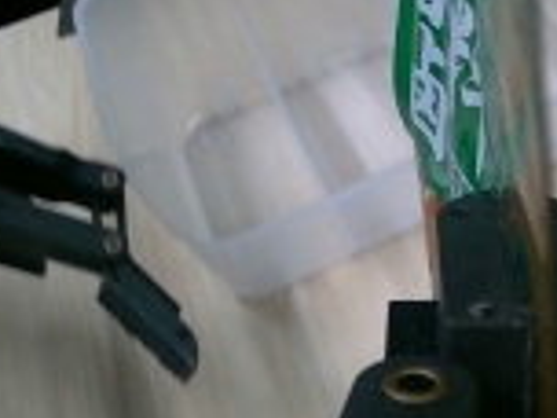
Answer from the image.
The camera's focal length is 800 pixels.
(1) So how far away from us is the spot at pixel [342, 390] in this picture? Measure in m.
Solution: 0.316 meters
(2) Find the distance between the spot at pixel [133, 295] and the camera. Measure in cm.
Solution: 25.7 centimeters
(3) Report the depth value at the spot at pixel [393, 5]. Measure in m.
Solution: 0.419 meters
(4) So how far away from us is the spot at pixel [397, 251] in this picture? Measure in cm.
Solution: 35.1 centimeters
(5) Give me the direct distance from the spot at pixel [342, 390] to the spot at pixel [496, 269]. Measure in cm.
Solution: 23.9 centimeters
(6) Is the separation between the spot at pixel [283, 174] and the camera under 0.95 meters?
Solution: Yes
